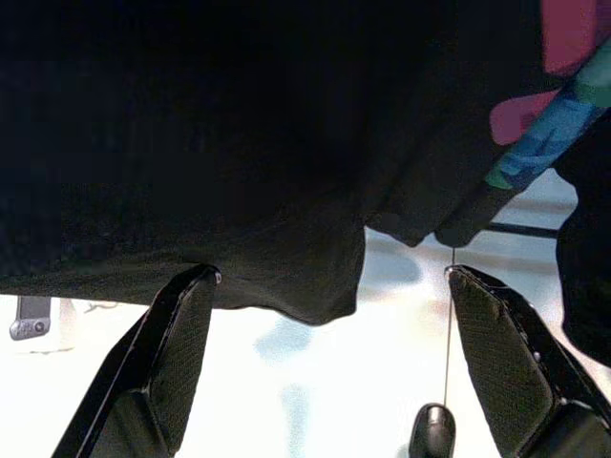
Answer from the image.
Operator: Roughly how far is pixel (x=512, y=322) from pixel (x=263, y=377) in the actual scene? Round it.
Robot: roughly 68 centimetres
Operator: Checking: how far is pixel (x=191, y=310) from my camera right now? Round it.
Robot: roughly 9 centimetres
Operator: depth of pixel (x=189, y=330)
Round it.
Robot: roughly 9 centimetres
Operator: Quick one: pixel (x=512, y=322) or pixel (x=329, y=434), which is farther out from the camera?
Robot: pixel (x=329, y=434)
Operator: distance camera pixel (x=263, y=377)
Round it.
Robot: roughly 70 centimetres
